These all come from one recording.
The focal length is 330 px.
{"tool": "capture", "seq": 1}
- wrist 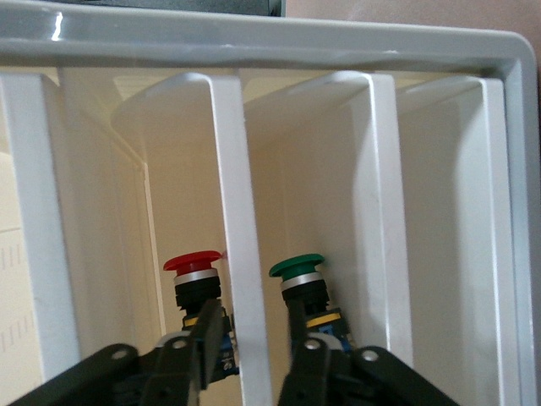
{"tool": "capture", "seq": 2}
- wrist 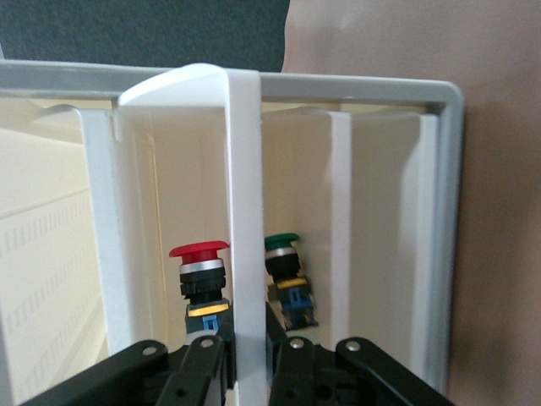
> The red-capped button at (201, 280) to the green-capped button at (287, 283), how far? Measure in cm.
9.2 centimeters
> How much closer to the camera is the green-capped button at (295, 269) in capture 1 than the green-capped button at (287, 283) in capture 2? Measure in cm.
4.9 centimeters
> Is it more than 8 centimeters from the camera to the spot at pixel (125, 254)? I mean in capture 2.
yes
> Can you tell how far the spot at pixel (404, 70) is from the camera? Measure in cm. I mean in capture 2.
27.3 centimeters
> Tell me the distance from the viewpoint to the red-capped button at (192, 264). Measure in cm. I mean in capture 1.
19.6 centimeters
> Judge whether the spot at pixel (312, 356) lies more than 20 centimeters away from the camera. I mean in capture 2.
no
